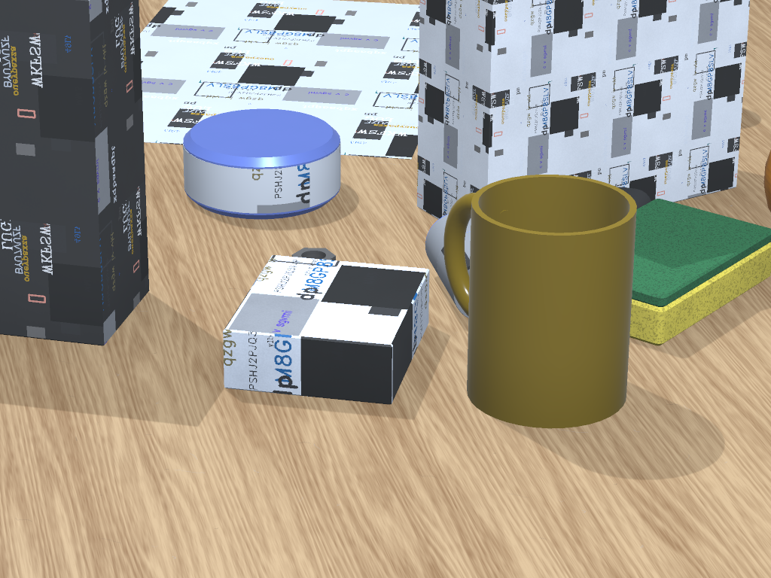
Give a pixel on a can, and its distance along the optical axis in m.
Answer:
[261, 163], 1.228 m

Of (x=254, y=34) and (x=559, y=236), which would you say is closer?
(x=559, y=236)

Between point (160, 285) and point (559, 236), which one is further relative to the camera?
point (160, 285)

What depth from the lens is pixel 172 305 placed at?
1140mm

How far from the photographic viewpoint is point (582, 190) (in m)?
1.05

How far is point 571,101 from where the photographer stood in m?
1.21

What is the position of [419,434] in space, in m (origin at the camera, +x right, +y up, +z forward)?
(0.015, -0.063, 1.017)

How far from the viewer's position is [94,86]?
41.21 inches

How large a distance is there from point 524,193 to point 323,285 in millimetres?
108

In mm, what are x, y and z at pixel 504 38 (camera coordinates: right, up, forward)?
(60, 125, 1168)

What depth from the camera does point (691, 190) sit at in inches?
50.10

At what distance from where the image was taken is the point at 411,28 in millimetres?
1553

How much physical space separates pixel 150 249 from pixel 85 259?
125 mm

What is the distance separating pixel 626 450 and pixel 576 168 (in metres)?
0.26

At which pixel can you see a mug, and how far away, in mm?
(545,297), 998 mm

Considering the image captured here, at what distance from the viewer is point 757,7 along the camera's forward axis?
5.261 feet

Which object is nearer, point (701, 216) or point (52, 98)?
point (52, 98)

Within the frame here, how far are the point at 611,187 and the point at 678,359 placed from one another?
0.10 metres

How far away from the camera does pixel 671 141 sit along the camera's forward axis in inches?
49.30
